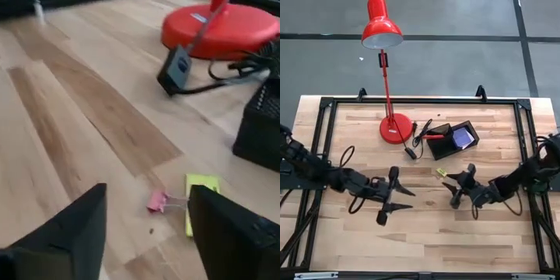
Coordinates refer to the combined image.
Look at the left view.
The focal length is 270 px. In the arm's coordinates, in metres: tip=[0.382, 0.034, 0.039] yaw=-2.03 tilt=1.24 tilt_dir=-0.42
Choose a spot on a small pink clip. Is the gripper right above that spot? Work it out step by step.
Small pink clip: at (158, 201)
Going straight down, the gripper lands at: (155, 254)
Error right in the image ≈ 0.005 m
Error up in the image ≈ 0.033 m
Image right, in the arm's axes = (cos(yaw), sin(yaw)) = (cos(-2.03), sin(-2.03)) = (-0.443, -0.896)
Image up, in the arm's axes = (-sin(yaw), cos(yaw)) = (0.896, -0.443)
Move = error right × image right + error up × image up = 0.005 × (-0.443, -0.896) + 0.033 × (0.896, -0.443) = (0.027, -0.019) m
Target = tip + move = (0.382, 0.034) + (0.027, -0.019) = (0.409, 0.015) m
Distance to move = √(0.027² + (-0.019)²) = 0.033 m
Lined up (within 0.02 m)? 0.033 ≥ 0.02, so no
